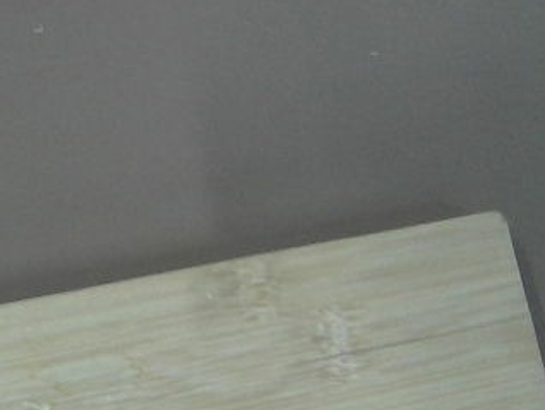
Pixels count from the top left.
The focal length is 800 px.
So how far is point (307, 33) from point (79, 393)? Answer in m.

Around 0.141 meters

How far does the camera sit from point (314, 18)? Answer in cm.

Around 27.8 centimeters

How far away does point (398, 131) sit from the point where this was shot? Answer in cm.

Around 28.0 centimeters

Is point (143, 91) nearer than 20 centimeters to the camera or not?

No

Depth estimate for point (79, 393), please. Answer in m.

Around 0.231 meters

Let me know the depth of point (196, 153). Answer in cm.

Around 26.4 centimeters

